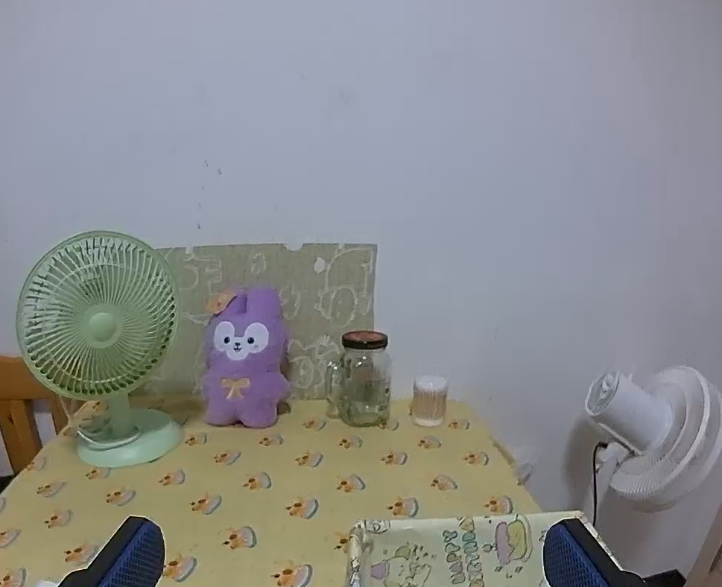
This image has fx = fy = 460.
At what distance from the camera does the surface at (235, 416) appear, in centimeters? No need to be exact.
Looks like 68 cm.
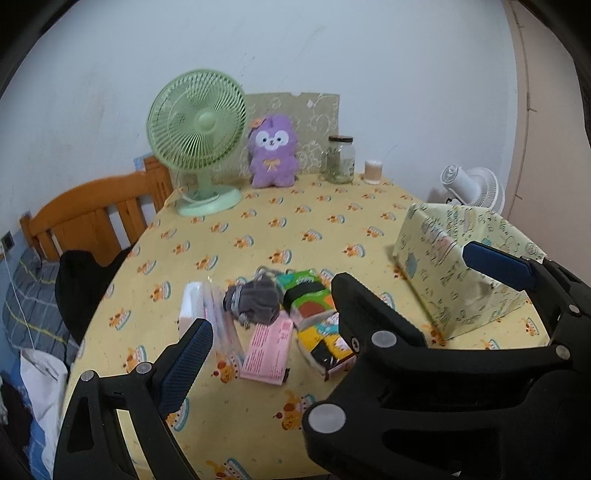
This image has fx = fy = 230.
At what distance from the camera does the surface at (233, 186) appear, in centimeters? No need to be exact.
Looks like 58 cm.
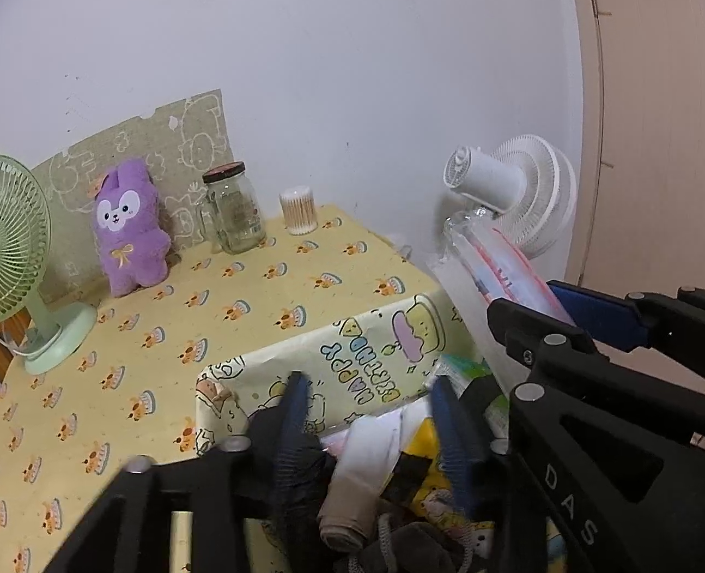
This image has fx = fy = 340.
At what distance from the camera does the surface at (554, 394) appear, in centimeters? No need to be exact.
Looks like 6 cm.
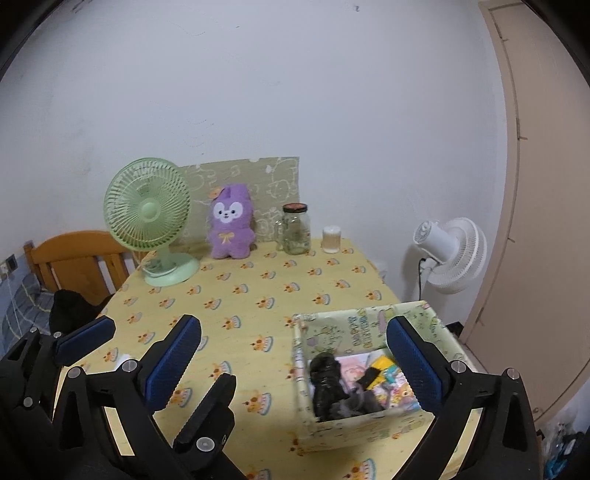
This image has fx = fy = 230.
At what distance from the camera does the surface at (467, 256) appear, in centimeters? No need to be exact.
Looks like 58 cm.
